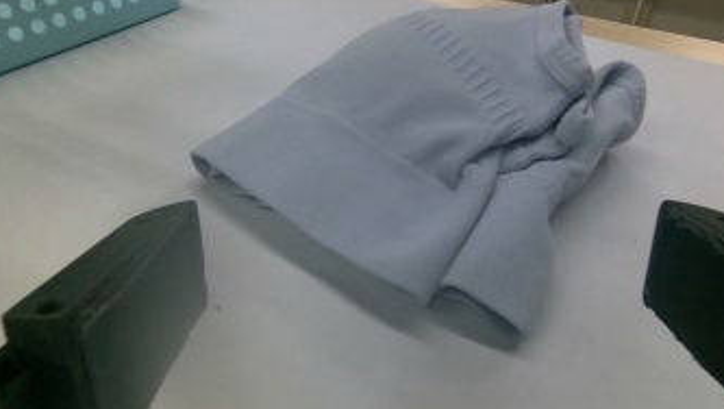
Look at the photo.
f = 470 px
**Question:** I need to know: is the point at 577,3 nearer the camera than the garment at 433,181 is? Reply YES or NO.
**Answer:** NO

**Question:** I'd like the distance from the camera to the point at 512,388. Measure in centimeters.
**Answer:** I'd estimate 15.5 centimeters.

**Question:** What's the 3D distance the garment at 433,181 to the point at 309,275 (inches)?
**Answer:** Best guess: 2.5 inches.

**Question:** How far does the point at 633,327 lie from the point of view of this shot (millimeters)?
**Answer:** The point at 633,327 sits about 168 millimeters away.

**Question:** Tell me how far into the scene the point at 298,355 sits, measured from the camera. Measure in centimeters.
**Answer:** Around 16.7 centimeters.

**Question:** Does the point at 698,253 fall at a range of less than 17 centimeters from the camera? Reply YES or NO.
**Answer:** YES

